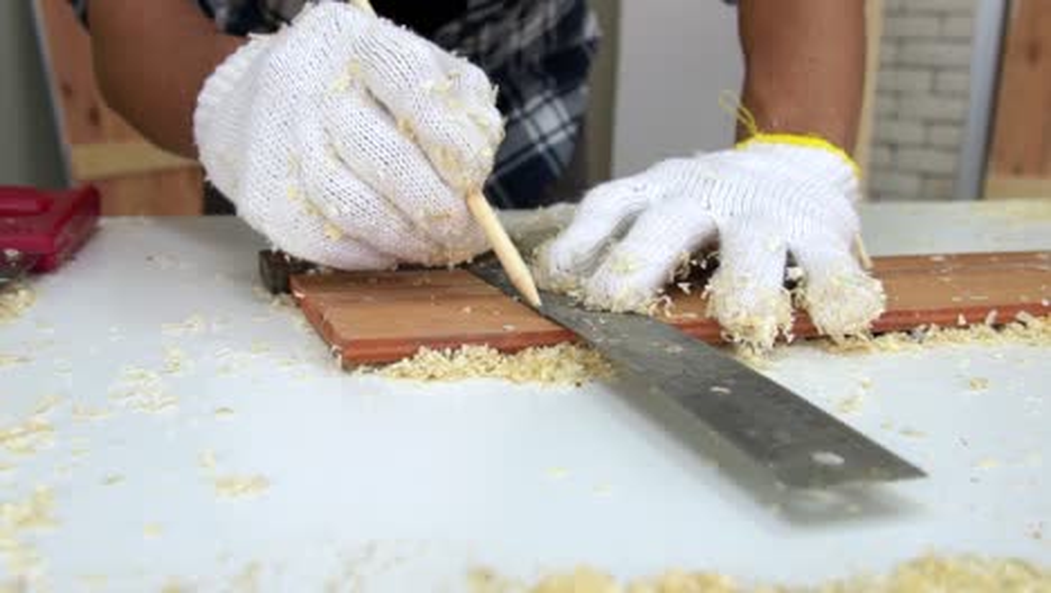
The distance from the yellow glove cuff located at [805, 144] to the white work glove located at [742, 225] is 12 cm.
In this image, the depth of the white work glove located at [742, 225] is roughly 75 cm.
